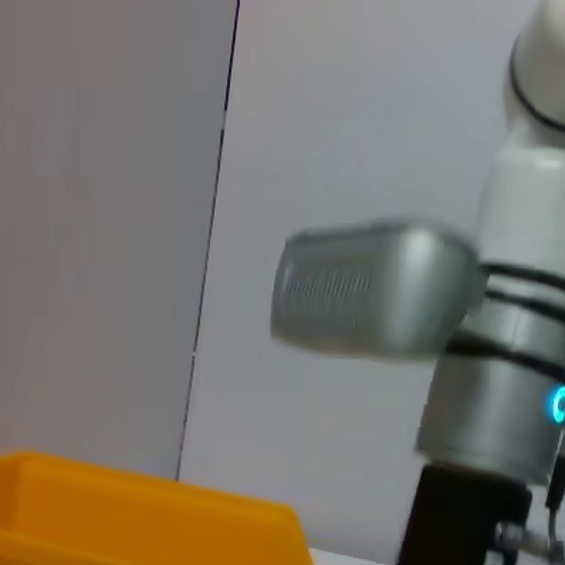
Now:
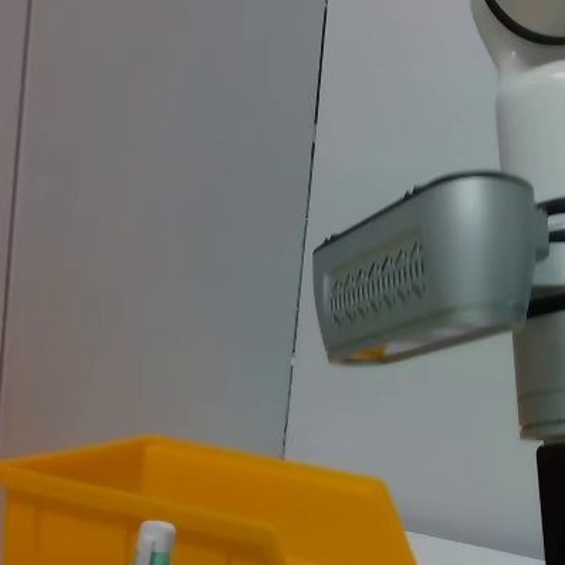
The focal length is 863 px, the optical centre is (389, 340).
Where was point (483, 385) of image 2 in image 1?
[396, 396]
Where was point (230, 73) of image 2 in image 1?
[134, 49]
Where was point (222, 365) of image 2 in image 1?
[114, 368]
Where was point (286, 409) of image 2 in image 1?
[183, 415]
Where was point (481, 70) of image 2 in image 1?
[405, 66]
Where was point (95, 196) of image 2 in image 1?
out of view
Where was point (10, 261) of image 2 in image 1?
out of view
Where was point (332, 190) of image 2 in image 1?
[242, 183]
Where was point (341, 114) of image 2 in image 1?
[254, 102]
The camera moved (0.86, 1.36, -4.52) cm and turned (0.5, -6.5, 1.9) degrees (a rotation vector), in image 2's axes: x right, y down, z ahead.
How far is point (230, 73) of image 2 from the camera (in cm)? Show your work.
Match in image 1: (134, 49)
Lens distortion: small
With the camera's turn undone = (134, 49) rotated by (-0.5, 6.5, -1.9) degrees = (229, 72)
Parallax in x = 229 − 230 = -1 px, too small to triangulate
Depth ≈ 77.4 cm
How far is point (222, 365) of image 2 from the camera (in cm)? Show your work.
Match in image 1: (114, 368)
Lens distortion: small
With the camera's turn undone = (114, 368) rotated by (-0.5, 6.5, -1.9) degrees = (220, 382)
Parallax in y = 382 − 365 = 17 px
Pixels from centre = 382 − 340 = 42 px
Depth = (focal length × move down − pixels from centre × move ahead) ÷ parallax = (863 × 1.36 − 42 × (-4.52)) ÷ 17 = (1173.68 − (-189.84)) ÷ 17 = 1363.52 ÷ 17 = 80.2 cm
